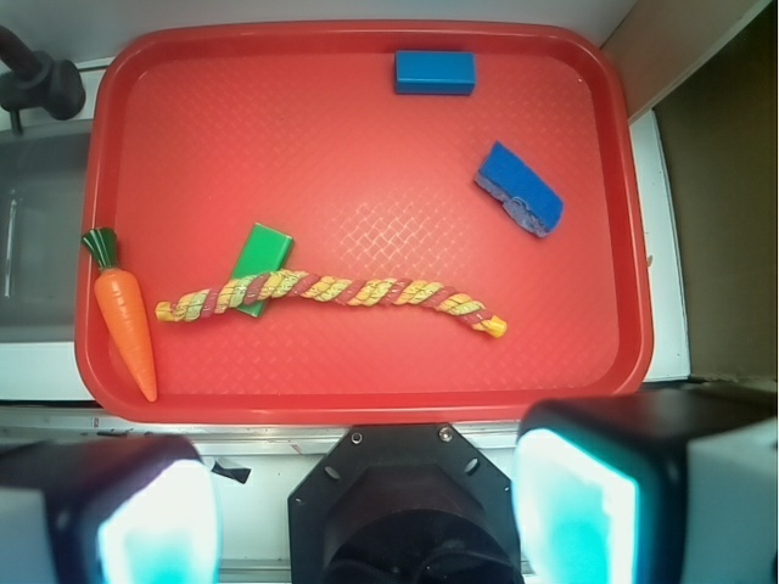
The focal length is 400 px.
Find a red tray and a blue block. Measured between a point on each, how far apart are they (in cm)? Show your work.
Red tray: pixel (306, 146), depth ≈ 29.7 cm
Blue block: pixel (435, 72), depth ≈ 29.4 cm
Offset across the image ≈ 11.1 cm
Depth offset = 29.7 − 29.4 = 0.3 cm
Total distance = √(offset across the image² + depth offset²) = √(11.1² + 0.3²) = 11.1 cm
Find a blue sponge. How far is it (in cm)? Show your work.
Pixel: (520, 187)
Edges: (486, 158), (555, 227)
Size in pixels = √((555 − 486)² + (227 − 158)²) = 98 px
Actual size ≈ 7.0 cm
Distance from the camera = focal length × actual size ÷ size in pixels = 400 × 7.0 ÷ 98 = 28.6 cm
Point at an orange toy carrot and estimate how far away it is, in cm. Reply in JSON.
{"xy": [125, 330], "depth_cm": 26.3}
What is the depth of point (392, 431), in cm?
26.5
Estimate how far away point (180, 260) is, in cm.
28.6
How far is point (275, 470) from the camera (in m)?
0.277
